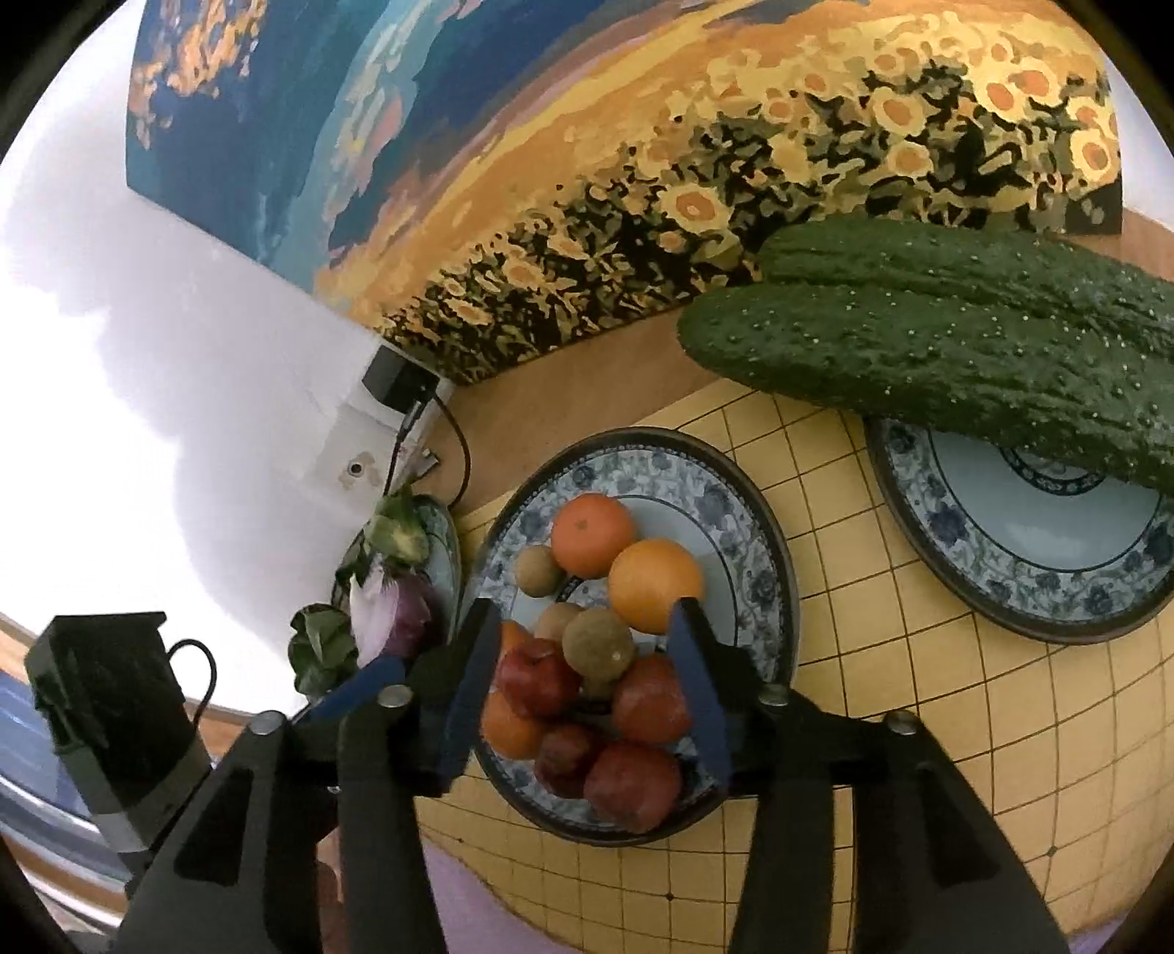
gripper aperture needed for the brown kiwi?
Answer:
about 0.025 m
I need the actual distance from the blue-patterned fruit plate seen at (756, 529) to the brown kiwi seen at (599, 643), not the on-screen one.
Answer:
about 0.065 m
